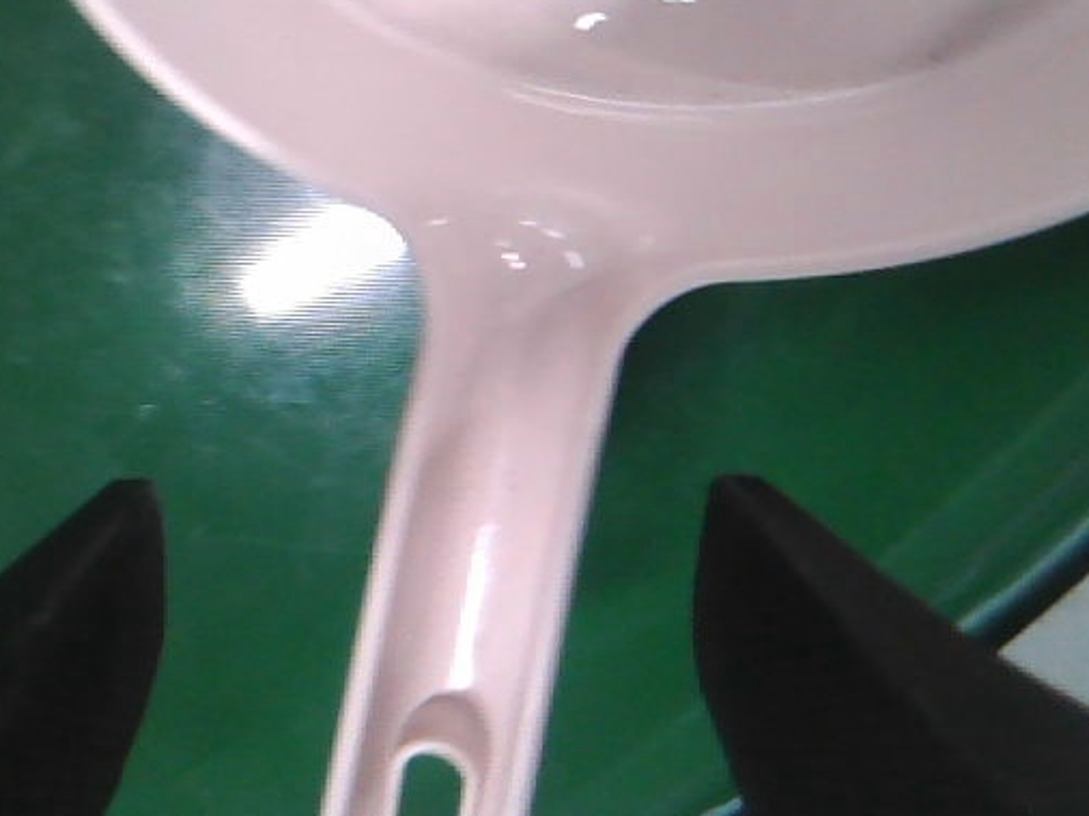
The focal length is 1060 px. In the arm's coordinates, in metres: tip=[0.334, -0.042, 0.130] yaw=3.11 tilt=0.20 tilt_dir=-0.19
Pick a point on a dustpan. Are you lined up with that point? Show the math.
Dustpan: pixel (489, 545)
Going straight down, the gripper lands at: (481, 413)
Error right in the image ≈ 0.003 m
Error up in the image ≈ -0.020 m
Image right, in the arm's axes = (cos(yaw), sin(yaw)) = (cos(3.11), sin(3.11)) = (-1.000, 0.032)
Image up, in the arm's axes = (-sin(yaw), cos(yaw)) = (-0.032, -1.000)
Move = error right * image right + error up * image up = 0.003 * (-1.000, 0.032) + (-0.020) * (-0.032, -1.000) = (-0.002, 0.020) m
Target = tip + move = (0.334, -0.042) + (-0.002, 0.020) = (0.332, -0.022) m
Distance to move = sqrt((-0.002)^2 + 0.020^2) = 0.02010 m
Lined up (within 0.02 m)? 0.02010 >= 0.02, so no
